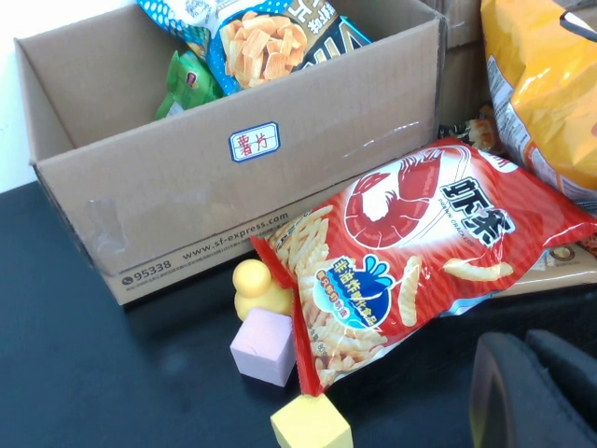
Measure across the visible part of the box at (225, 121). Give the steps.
Real size ≈ 30.4 cm
Endpoints: (41, 180), (439, 54)
Size in the image = √((439 - 41)² + (180 - 54)²) = 417 px
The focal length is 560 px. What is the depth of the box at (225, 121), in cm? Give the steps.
Distance from the camera = focal length · real size / size in the image = 560 · 30.4 / 417 = 40.8 cm
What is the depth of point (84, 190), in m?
0.383
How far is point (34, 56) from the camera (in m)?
0.536
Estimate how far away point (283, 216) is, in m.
0.481
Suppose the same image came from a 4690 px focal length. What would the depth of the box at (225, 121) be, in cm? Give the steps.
Distance from the camera = focal length · real size / size in the image = 4690 · 30.4 / 417 = 341.9 cm
